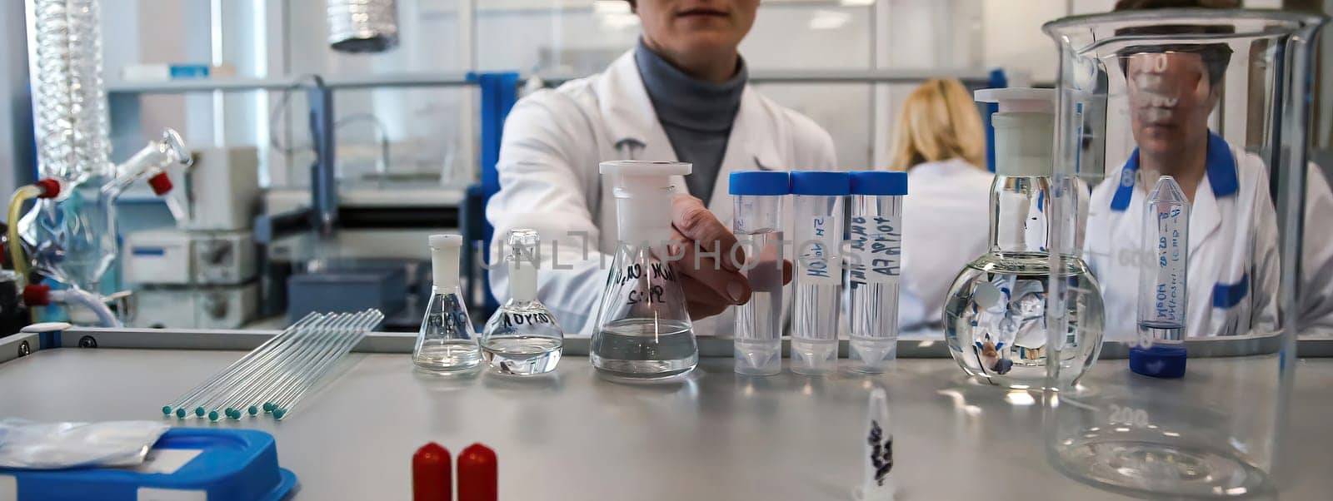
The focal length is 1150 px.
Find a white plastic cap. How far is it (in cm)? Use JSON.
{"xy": [643, 197], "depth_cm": 73.1}
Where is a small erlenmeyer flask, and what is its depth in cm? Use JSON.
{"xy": [643, 279], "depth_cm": 76.6}
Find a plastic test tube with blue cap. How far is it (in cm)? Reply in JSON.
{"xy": [1164, 283], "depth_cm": 64.2}
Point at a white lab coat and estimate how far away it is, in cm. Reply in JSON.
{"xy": [588, 203], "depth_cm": 133.3}
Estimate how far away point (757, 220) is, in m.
0.771
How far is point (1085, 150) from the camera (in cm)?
62.9
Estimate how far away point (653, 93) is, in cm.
136.4
